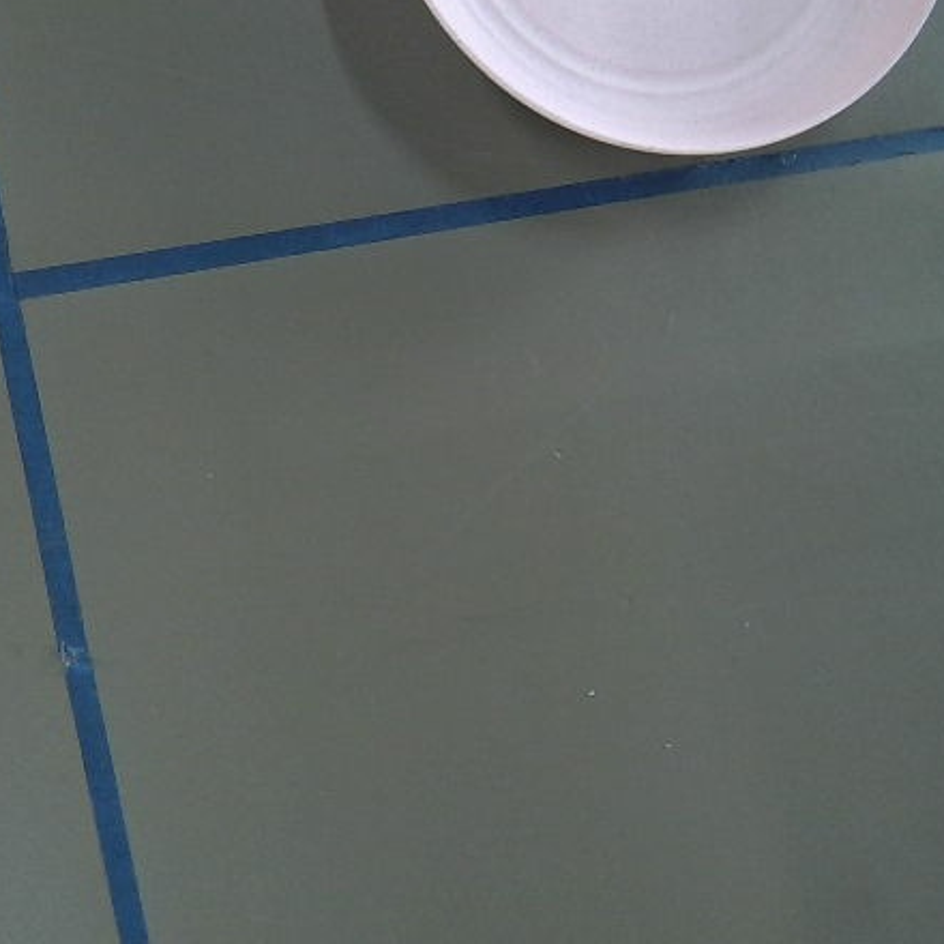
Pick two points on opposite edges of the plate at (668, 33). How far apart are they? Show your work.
Real span ≈ 17.9 cm
Edge pixels: (451, 34), (915, 34)
Span in the image = 915 - 451 = 464 px
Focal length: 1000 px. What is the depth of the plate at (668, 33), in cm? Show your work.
Distance from the camera = focal length * real span / span in the image = 1000 * 17.9 / 464 = 38.6 cm
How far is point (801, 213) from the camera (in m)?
0.41
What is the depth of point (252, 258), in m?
0.37
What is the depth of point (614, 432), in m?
0.40
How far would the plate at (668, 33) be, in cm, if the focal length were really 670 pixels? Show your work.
Distance from the camera = focal length * real span / span in the image = 670 * 17.9 / 464 = 25.8 cm
